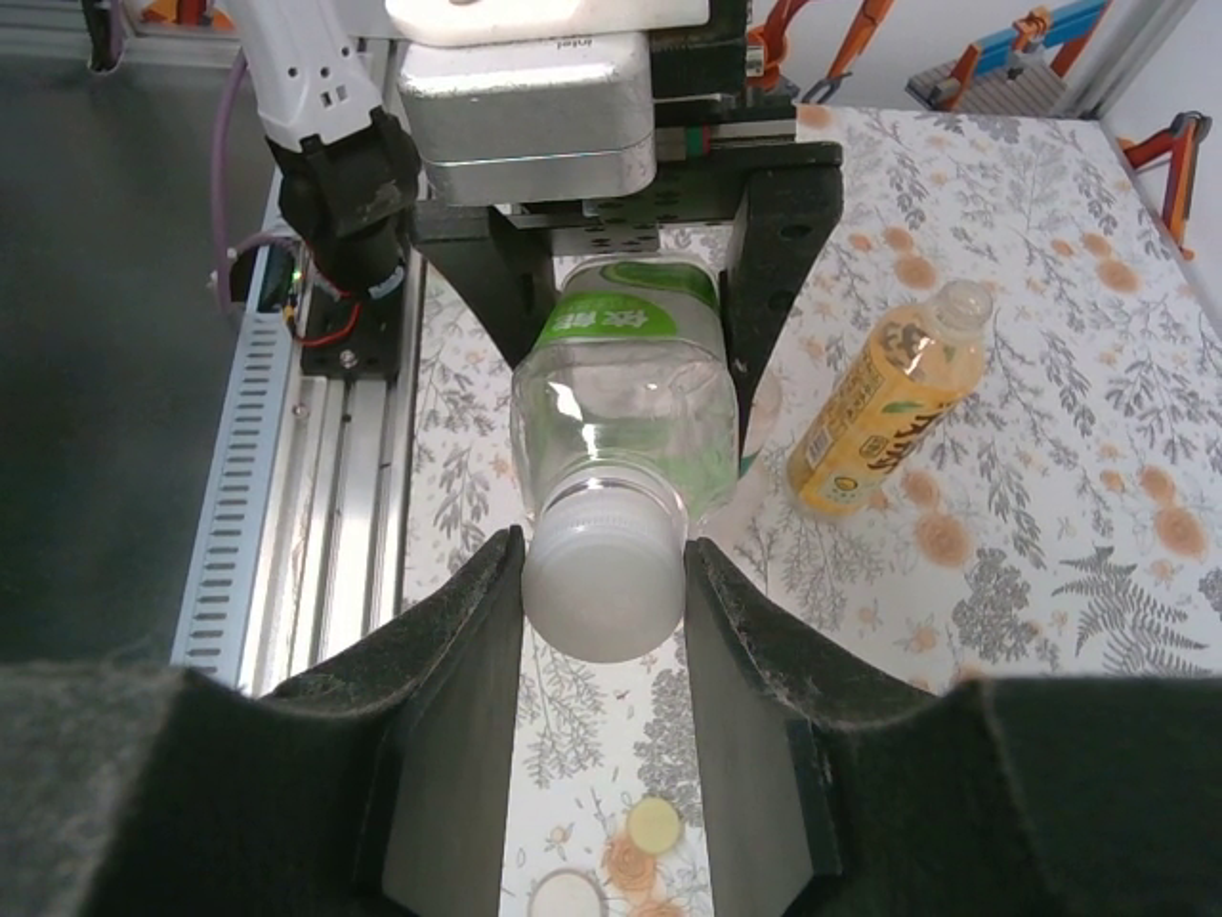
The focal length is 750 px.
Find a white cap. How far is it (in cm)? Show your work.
Pixel: (604, 558)
Edge pixels: (603, 480), (603, 661)
Apparent size = 661 - 480 = 181 px
True size ≈ 3.5 cm
Distance = focal length × true size / apparent size = 750 × 3.5 / 181 = 14.5 cm
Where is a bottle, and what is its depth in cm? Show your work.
Pixel: (919, 363)
Edge pixels: (854, 361), (928, 431)
Apparent size = √((928 - 854)² + (431 - 361)²) = 102 px
True size ≈ 5.6 cm
Distance = focal length × true size / apparent size = 750 × 5.6 / 102 = 41.2 cm
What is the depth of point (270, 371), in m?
0.552
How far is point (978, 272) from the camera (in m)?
0.682
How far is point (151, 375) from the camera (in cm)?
54.0
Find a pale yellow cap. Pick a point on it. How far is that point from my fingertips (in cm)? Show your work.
Where the fingertips would meet: at (605, 552), depth ≈ 14.9 cm
Pale yellow cap: at (655, 826), depth ≈ 43.1 cm
Forward = object depth - fingertip depth = 43.1 - 14.9 = 28.2 cm
Right of the fingertips ≈ 2.5 cm
Down from the fingertips ≈ 19.4 cm
Total distance = √(forward² + right² + down²) = √(28.2² + 2.5² + 19.4²) = 34.3 cm
